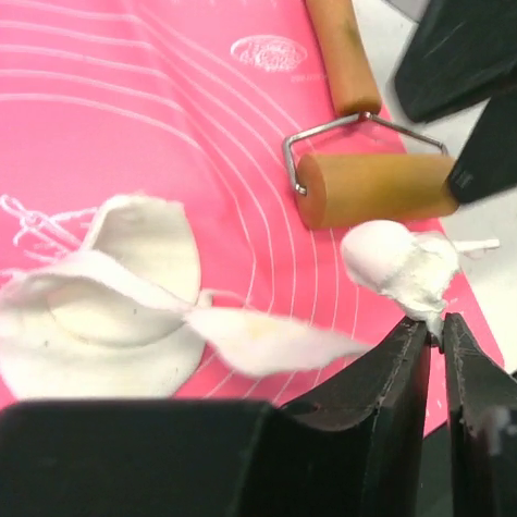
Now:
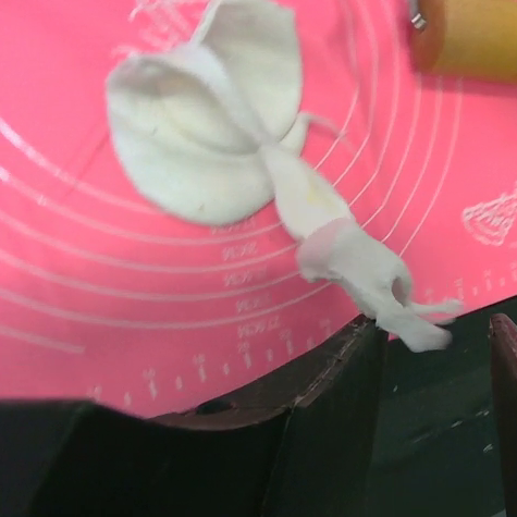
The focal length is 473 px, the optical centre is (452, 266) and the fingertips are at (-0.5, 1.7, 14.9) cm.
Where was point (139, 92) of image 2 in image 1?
[26, 310]
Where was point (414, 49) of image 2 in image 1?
[302, 212]
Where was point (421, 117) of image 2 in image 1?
[321, 268]
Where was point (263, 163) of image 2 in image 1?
[189, 331]
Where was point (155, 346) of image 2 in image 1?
out of view
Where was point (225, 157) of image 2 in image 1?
[132, 350]
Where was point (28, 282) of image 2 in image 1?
out of view
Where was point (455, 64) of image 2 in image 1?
[341, 216]
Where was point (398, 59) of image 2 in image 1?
[290, 223]
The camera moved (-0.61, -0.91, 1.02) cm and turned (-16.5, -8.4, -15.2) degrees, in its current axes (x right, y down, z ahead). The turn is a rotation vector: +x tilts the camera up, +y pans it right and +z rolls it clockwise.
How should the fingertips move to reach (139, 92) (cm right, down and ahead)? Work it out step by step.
Same point in image 1: (26, 310)
Lens distortion: too large to triangulate
Depth ≈ 18.4 cm
Right of the camera ≈ -12.3 cm
Down from the camera ≈ -6.9 cm
Offset = (right, down, depth) − fingertips = (-12.3, -6.9, 18.4) − (-0.5, 1.7, 14.9) = (-11.8, -8.6, 3.5) cm
Would closing now pinch that exact spot? no
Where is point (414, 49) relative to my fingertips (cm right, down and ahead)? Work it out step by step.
Same point in image 1: (302, 212)
Lens distortion: small
Corrected for the turn = (302, 212) rotated by (16.5, 8.4, 15.2) degrees = (404, 39)
Disparity in x = 404 − 414 = -10 px
Pixels from centre = 404 − 452 = -48 px
Depth = (focal length × move right − pixels from centre × move ahead) / disparity = (473 × (-0.61) − (-48) × 1.02) / (-10) = (-288.53 − (-48.96)) / (-10) = -239.57 / (-10) = 24.0 cm
Right of the camera = (x − centre x) × depth / focal length = (414 − 452) × 24.0 / 473 = -1.9 cm
Down from the camera = (y − centre y) × depth / focal length = (49 − 266) × 24.0 / 473 = -11.0 cm
Offset = (right, down, depth) − fingertips = (-1.9, -11.0, 24.0) − (-0.5, 1.7, 14.9) = (-1.4, -12.7, 9.1) cm
Would closing now pinch that exact spot? no
